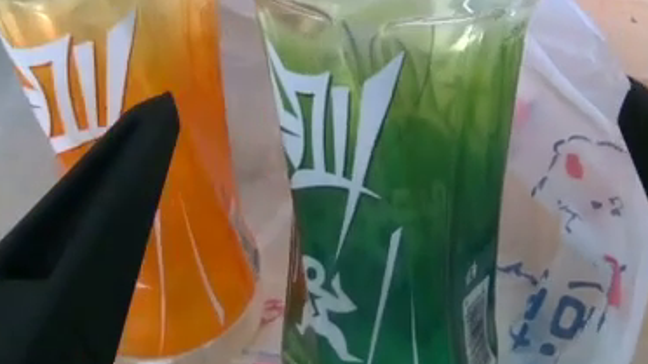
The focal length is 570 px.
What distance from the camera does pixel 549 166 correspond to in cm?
23.0

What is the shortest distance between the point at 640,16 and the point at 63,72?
396 millimetres

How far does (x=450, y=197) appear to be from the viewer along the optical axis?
0.135m

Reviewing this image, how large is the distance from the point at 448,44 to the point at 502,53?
0.051ft

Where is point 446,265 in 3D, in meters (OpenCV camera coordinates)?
(0.031, 0.021, 0.146)

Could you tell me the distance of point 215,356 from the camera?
224mm

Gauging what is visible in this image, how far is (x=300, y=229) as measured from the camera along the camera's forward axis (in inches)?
5.98

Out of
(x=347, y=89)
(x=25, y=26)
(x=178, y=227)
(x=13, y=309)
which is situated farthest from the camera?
(x=178, y=227)

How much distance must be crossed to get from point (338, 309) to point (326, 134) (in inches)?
2.06

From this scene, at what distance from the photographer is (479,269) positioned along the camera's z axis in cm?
15.6

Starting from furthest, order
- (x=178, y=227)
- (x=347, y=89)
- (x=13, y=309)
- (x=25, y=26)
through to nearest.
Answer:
(x=178, y=227), (x=25, y=26), (x=347, y=89), (x=13, y=309)

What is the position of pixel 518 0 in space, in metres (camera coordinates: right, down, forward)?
(0.039, -0.037, 0.111)

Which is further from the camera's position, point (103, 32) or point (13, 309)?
point (103, 32)

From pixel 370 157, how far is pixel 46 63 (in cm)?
9.0

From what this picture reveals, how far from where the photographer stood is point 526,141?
0.245 meters

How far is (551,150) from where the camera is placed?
23.1 cm

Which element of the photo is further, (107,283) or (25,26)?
(25,26)

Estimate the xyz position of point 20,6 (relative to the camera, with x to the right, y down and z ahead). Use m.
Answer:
(-0.075, -0.044, 0.144)

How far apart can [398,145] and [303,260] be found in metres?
0.049

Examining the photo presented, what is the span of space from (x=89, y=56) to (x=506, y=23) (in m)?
0.106

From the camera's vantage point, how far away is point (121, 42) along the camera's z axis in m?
0.153

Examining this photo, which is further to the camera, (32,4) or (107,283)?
(32,4)

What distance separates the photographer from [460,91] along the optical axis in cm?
11.9
